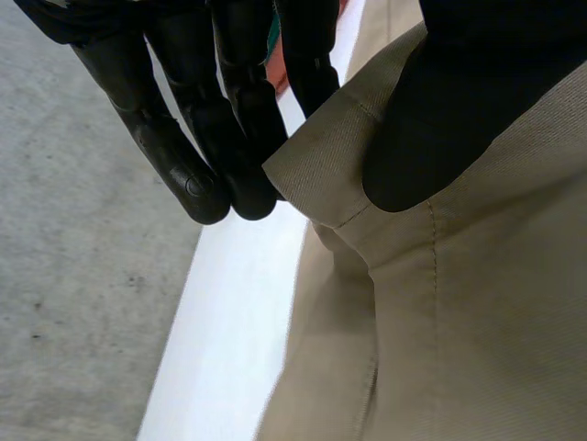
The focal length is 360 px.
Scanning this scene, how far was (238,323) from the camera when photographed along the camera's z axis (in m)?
0.30

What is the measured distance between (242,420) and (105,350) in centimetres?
31.7

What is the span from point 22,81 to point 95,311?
41.9 cm

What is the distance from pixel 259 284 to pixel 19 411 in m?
0.32

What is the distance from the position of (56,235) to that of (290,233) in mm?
393

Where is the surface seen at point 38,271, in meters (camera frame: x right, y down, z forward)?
(-0.332, 0.062, 0.464)

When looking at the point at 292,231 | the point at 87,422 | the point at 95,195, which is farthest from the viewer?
the point at 95,195

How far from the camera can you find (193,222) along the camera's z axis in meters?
0.65

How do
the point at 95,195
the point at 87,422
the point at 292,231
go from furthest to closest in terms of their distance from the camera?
the point at 95,195
the point at 87,422
the point at 292,231

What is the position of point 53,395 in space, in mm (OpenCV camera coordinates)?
(-275, 197, 408)

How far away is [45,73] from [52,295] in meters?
0.41

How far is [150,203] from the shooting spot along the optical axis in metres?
0.62

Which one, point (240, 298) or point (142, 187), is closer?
point (240, 298)

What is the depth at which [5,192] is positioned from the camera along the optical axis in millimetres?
491

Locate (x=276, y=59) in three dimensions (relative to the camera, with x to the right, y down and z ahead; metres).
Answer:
(-0.025, -0.227, 0.496)

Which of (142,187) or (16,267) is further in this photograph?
(142,187)

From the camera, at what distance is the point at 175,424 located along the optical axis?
0.33m

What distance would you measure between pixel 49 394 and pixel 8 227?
0.22 metres

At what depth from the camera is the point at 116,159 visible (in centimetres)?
62.2

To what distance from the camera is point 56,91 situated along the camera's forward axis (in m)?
0.62

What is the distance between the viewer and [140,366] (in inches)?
18.79

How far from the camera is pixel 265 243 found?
12.87 inches
